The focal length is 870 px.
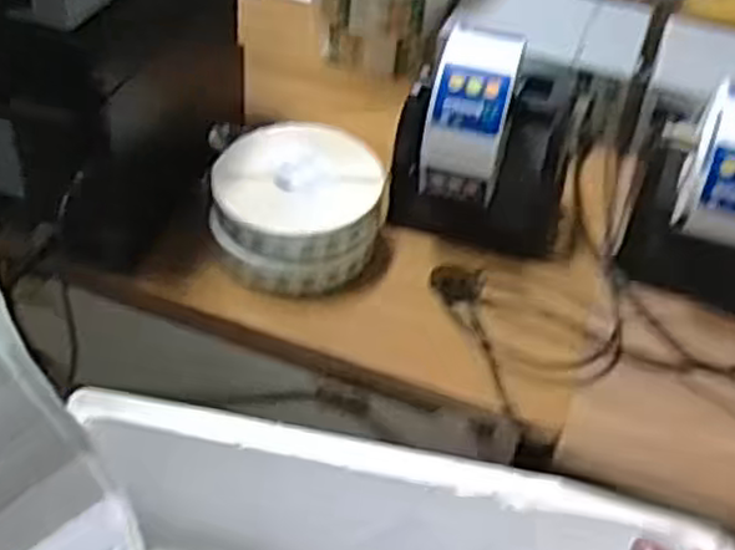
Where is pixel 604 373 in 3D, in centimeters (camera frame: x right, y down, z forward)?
(19.8, 8.0, 75.4)

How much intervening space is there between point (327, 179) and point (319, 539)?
32.9cm

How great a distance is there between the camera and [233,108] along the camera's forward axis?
0.883 metres

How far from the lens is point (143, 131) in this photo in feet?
2.392

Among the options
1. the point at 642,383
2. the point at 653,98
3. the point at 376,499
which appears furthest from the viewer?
the point at 653,98

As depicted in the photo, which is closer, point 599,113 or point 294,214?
point 294,214

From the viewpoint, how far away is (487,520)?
85.5 cm

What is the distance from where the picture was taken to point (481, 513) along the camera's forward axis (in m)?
0.857

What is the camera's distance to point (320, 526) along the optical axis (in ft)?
2.735

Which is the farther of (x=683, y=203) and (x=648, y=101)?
(x=648, y=101)

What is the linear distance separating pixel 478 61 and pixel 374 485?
15.82 inches

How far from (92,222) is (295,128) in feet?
0.696

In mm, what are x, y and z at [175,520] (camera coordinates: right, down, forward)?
(-169, 211, 791)

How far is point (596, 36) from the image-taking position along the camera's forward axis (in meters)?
0.954

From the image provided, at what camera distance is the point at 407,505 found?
0.852 meters

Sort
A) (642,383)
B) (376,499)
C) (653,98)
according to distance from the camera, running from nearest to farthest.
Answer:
1. (642,383)
2. (376,499)
3. (653,98)

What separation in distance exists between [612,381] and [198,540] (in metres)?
0.385

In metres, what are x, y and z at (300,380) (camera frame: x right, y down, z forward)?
(-0.070, 0.105, 0.919)

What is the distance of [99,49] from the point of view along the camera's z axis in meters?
0.645

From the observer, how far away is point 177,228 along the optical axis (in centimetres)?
79.4

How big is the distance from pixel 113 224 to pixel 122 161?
61 mm
